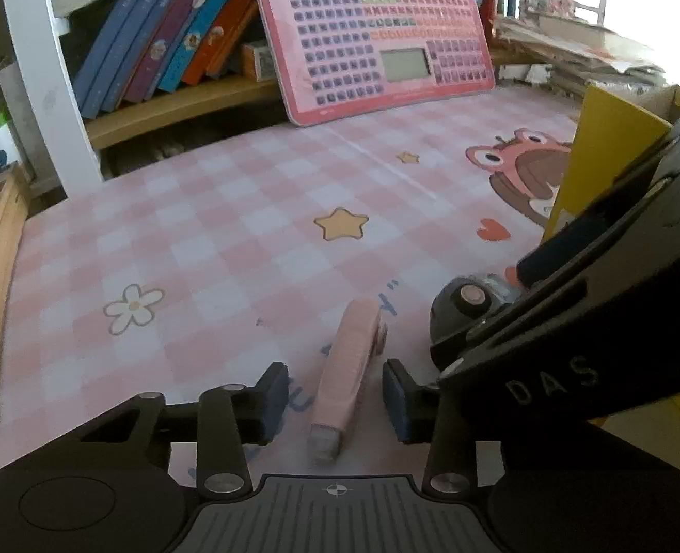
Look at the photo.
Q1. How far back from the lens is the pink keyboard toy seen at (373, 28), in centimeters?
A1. Roughly 36.4 centimeters.

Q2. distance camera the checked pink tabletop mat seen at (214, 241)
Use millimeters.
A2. Maybe 240 millimeters.

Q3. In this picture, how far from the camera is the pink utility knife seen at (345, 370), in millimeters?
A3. That's 138 millimeters.

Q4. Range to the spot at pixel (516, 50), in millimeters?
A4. I'd say 497 millimeters.

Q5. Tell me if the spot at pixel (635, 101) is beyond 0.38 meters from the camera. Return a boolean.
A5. False

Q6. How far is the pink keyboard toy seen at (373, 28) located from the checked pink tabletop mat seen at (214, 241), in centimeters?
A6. approx 30.4 centimeters

